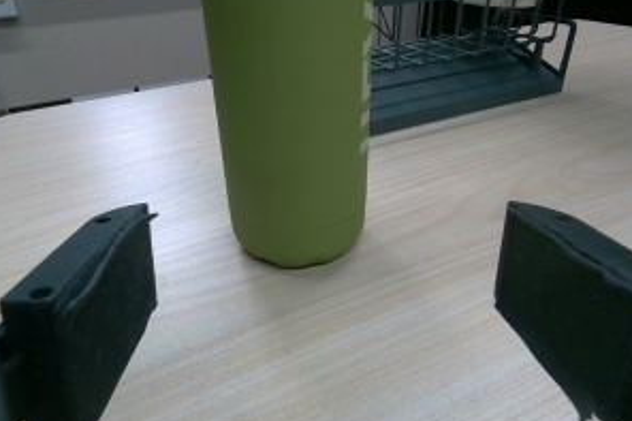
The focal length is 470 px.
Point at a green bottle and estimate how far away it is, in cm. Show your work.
Location: (291, 99)
Opposite edges: (216, 103), (368, 103)
Apparent span = 368 - 216 = 152 px
Actual span ≈ 6.6 cm
Distance = focal length · actual span / apparent span = 470 · 6.6 / 152 = 20.4 cm
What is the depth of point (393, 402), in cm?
16.5
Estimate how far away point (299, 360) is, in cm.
18.4
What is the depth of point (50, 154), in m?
0.368
